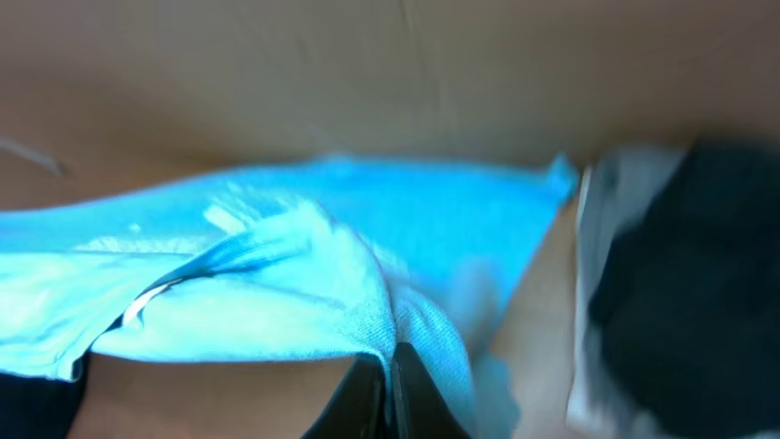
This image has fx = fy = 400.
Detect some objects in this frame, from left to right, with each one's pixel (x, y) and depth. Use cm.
1. gray cloth: [617, 193]; 34.6 cm
2. black cloth: [685, 305]; 26.5 cm

